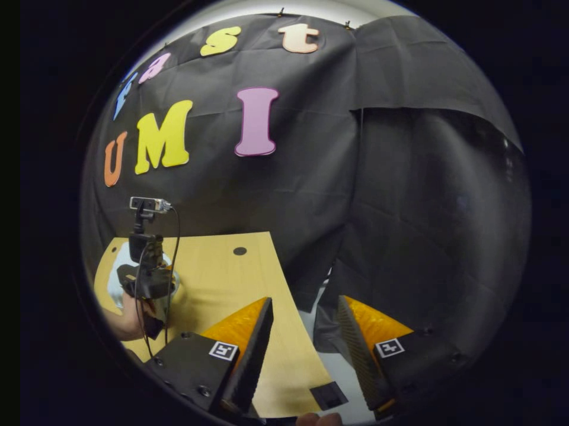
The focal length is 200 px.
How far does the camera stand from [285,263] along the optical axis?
41.68 inches

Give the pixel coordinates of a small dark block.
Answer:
(329, 395)

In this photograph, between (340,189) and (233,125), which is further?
(340,189)

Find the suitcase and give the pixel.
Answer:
[116, 277]

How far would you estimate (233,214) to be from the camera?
87.2 centimetres

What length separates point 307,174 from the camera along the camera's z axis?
88.4 centimetres

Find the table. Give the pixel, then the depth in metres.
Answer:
(221, 273), 0.634 metres

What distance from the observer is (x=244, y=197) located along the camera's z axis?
2.799 ft

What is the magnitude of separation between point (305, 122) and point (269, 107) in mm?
179

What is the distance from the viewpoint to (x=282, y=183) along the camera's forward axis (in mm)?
870

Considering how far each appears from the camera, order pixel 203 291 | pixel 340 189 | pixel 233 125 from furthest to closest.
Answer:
pixel 340 189 > pixel 233 125 > pixel 203 291

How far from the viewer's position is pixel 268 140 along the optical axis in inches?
30.23

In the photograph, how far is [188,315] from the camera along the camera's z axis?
432mm

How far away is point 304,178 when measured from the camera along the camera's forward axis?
2.906 ft

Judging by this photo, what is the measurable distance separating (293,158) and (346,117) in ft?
1.19

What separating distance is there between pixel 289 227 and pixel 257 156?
42.0cm

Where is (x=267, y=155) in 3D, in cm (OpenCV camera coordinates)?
(-7.7, -27.9, 80.2)

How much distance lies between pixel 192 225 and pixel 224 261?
28.4 cm

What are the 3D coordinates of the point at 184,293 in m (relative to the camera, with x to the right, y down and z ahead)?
(-0.331, 0.282, 0.513)

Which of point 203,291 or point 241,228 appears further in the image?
point 241,228
